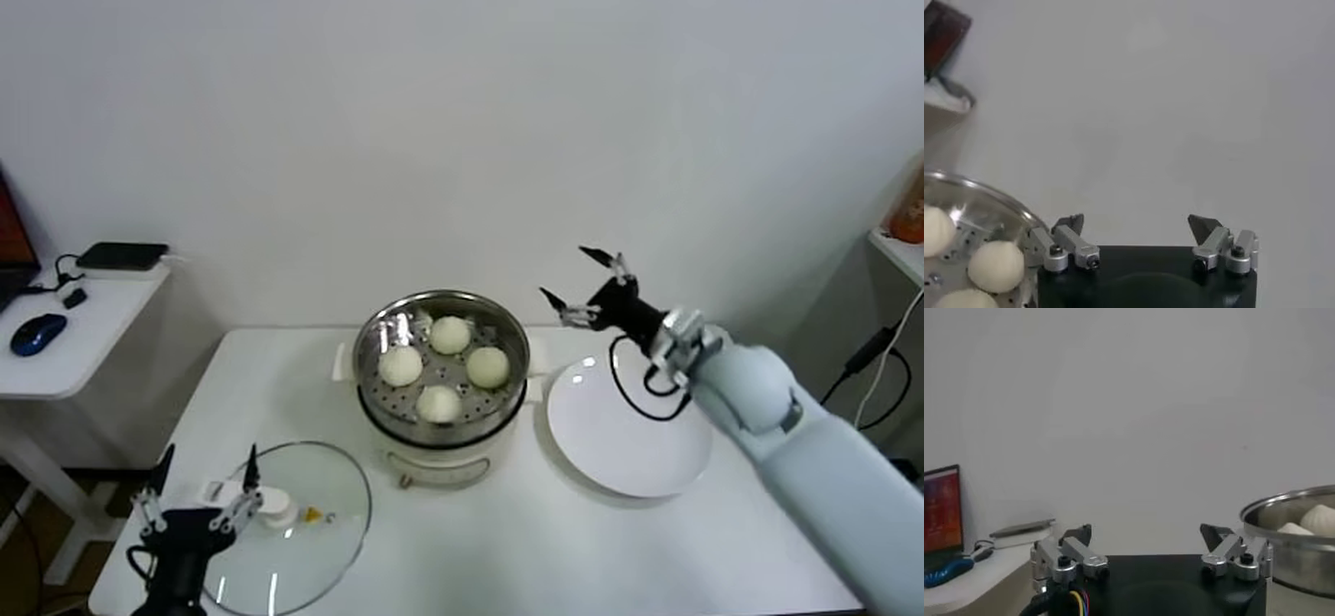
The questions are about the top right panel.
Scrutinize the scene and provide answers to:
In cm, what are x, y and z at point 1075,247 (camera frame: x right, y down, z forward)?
(-3.1, 5.4, 15.6)

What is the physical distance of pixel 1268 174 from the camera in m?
0.395

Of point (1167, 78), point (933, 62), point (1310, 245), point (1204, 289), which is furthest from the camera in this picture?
point (933, 62)

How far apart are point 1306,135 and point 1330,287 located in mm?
193

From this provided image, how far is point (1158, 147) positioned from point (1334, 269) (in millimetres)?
297

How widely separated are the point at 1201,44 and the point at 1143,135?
0.627 feet

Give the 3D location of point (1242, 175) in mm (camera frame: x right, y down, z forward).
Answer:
(169, 33, 413)

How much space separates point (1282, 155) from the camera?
1.279 feet

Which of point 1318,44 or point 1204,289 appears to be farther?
point 1318,44

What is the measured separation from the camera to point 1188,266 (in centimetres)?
15.2

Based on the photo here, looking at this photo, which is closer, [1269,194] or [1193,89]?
[1269,194]

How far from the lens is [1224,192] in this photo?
16.59 inches

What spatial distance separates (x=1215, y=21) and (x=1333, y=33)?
6.94 inches

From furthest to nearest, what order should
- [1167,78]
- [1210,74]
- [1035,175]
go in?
[1035,175] > [1167,78] > [1210,74]

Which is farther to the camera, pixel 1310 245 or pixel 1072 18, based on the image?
pixel 1072 18

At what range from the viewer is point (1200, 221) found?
207 millimetres

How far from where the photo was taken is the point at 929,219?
1.178 ft

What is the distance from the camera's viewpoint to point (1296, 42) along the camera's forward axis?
0.407 m

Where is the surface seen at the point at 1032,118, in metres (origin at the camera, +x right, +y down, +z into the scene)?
(-0.246, -0.090, 0.689)

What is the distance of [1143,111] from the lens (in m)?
0.526

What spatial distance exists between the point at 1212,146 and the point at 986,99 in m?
0.691

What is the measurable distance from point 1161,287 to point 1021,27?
856 millimetres

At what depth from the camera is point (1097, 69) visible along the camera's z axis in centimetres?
60.9
